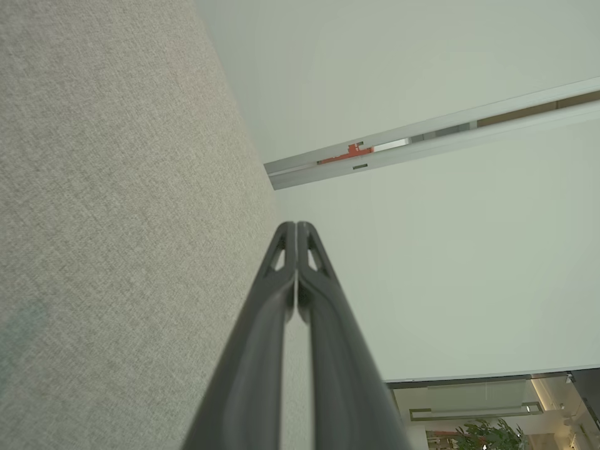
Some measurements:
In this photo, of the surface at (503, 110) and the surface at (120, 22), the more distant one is the surface at (503, 110).
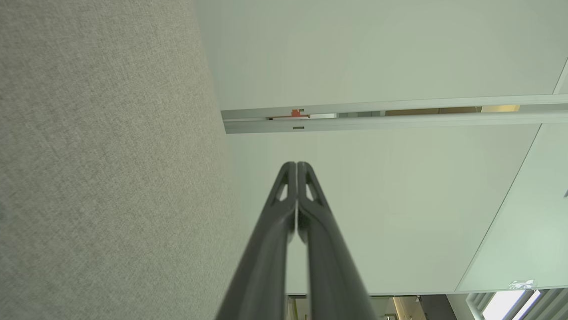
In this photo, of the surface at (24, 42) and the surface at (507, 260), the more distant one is the surface at (507, 260).
